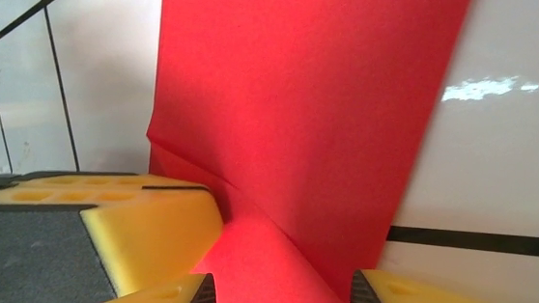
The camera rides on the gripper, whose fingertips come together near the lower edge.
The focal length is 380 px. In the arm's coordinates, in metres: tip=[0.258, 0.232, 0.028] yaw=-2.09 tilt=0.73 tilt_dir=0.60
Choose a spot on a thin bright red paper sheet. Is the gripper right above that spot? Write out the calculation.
Thin bright red paper sheet: pixel (310, 26)
Spot straight below the gripper: (322, 264)
Offset right in the image ≈ -0.002 m
Offset up in the image ≈ 0.064 m
Image right, in the arm's axes = (cos(yaw), sin(yaw)) = (cos(-2.09), sin(-2.09)) = (-0.496, -0.868)
Image up, in the arm's axes = (-sin(yaw), cos(yaw)) = (0.868, -0.496)
Move = offset right * image right + offset up * image up = -0.002 * (-0.496, -0.868) + 0.064 * (0.868, -0.496) = (0.057, -0.030) m
Goal = tip + move = (0.258, 0.232) + (0.057, -0.030) = (0.315, 0.202) m
Length of the move = sqrt(0.057^2 + (-0.030)^2) = 0.064 m
Lined up (within 0.02 m)? 0.064 >= 0.02, so no
